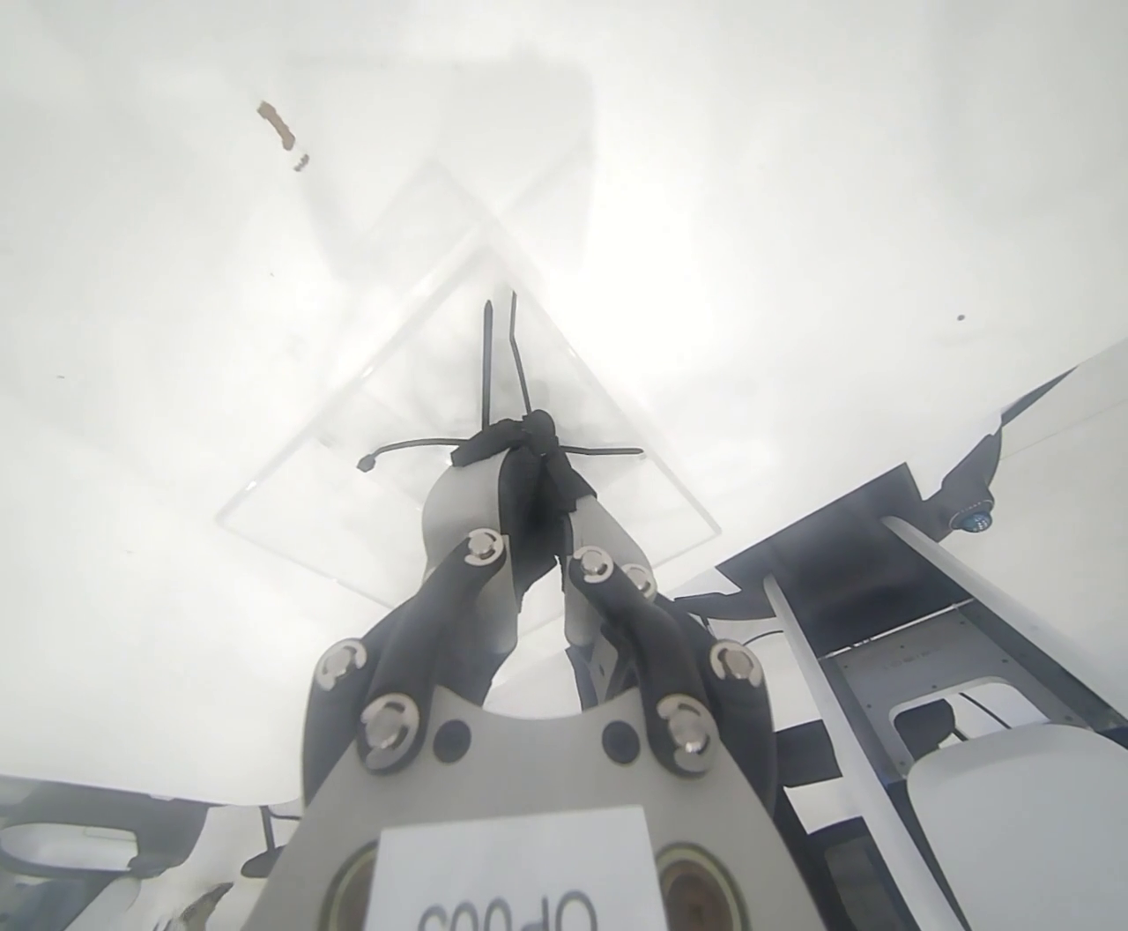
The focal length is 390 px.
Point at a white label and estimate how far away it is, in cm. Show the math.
Location: (569, 871)
Edge pixels: (375, 868), (655, 868)
Size in the image = 655 - 375 = 280 px
Real size ≈ 3.3 cm
Depth = focal length * real size / size in the image = 390 * 3.3 / 280 = 4.6 cm
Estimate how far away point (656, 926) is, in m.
0.042
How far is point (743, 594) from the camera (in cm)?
72.8
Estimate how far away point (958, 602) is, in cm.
53.6
